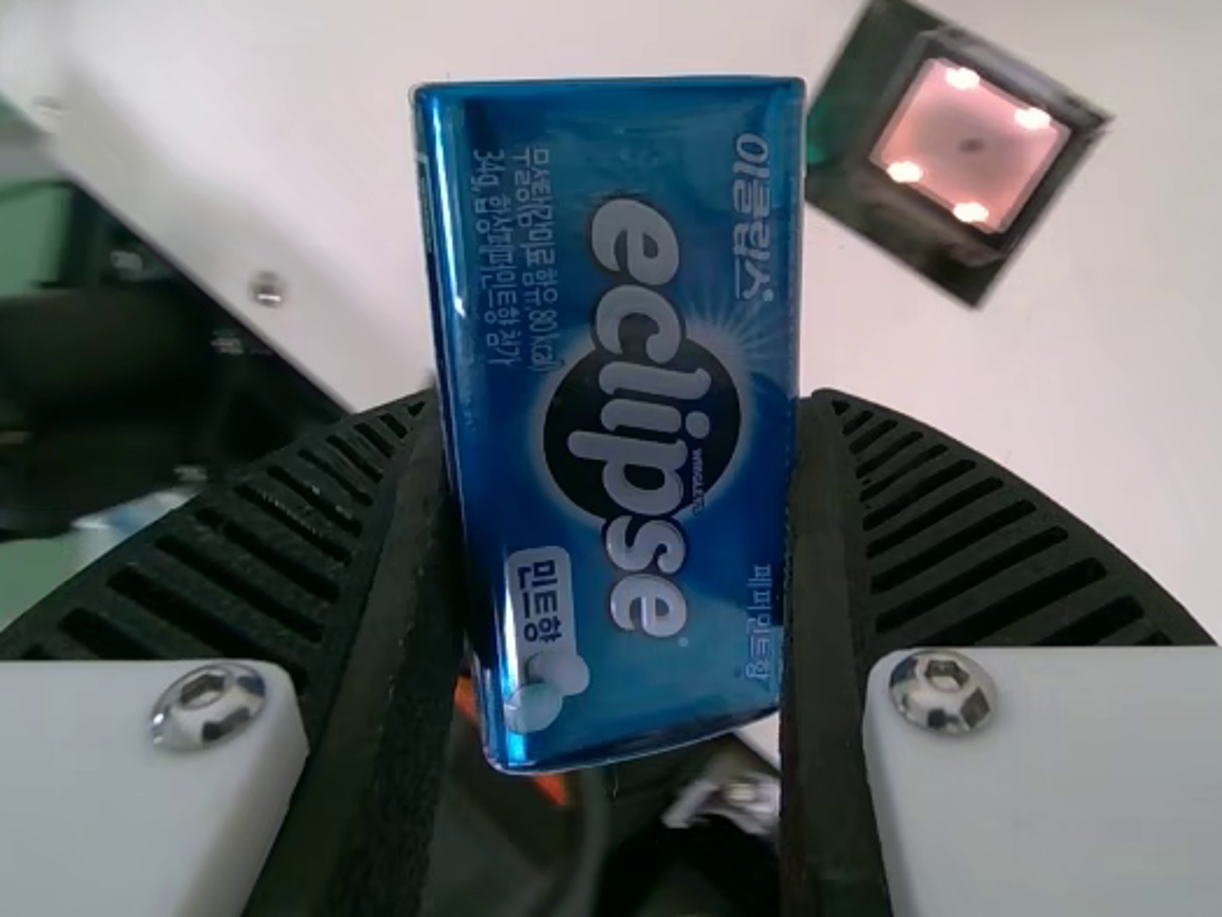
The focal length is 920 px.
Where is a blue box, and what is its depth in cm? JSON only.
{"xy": [614, 218], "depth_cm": 9.1}
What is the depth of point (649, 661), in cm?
10.2
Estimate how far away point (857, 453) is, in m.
0.103
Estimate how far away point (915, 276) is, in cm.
25.5
